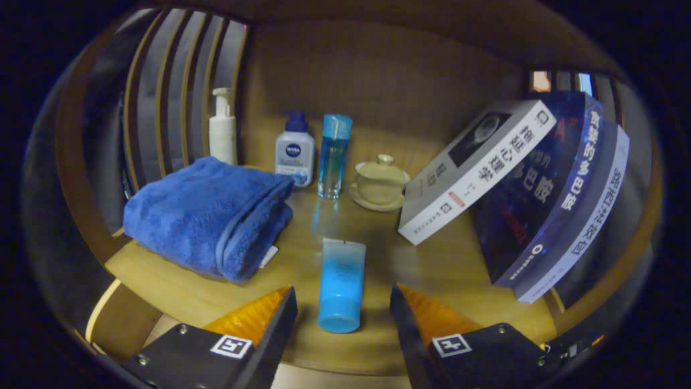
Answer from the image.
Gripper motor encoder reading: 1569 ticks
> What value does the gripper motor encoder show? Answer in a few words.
1569 ticks
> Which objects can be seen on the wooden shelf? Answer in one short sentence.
The shelf holds a blue towel, a white pump bottle, two other bottles, a lidded cup on a saucer, a blue tube and some books.
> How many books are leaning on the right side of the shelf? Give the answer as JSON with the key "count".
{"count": 3}
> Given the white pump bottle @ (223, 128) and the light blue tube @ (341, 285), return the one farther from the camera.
the white pump bottle
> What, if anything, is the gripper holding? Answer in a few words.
Nothing; its jaws are open.
